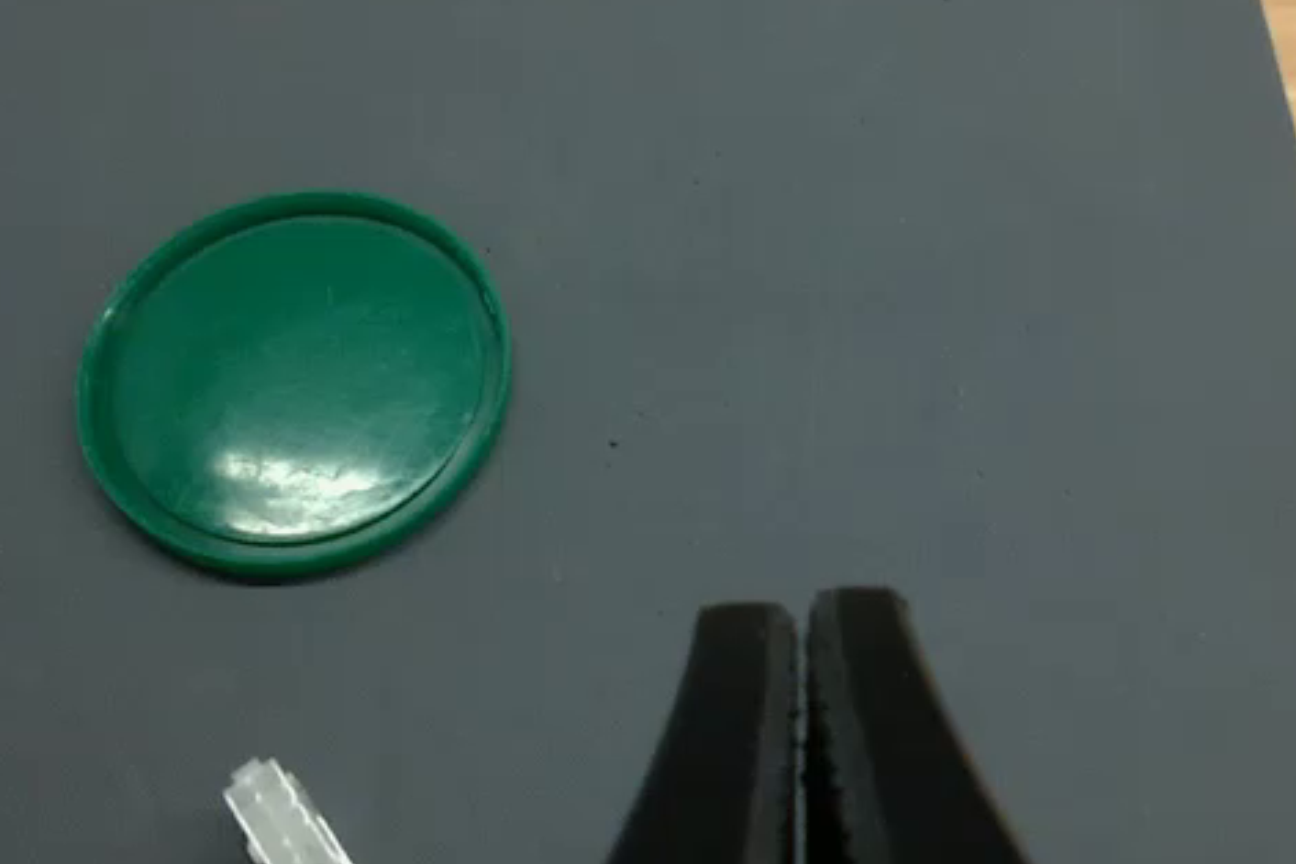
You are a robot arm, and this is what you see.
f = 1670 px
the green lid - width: 0.086 meters.
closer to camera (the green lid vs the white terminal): The white terminal.
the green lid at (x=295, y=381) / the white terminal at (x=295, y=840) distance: 0.097 meters.
